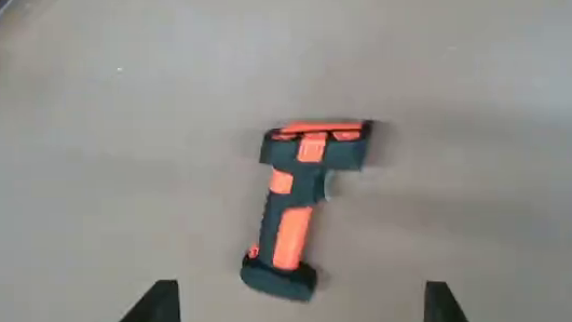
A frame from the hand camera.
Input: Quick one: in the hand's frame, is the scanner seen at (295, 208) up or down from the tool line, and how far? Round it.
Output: The gripper should go 4 centimetres down.
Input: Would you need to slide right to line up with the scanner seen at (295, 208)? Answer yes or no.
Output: No.
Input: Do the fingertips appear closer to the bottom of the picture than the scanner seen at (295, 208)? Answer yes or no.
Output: Yes.
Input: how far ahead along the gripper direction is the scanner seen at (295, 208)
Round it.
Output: About 25 centimetres along the axis.
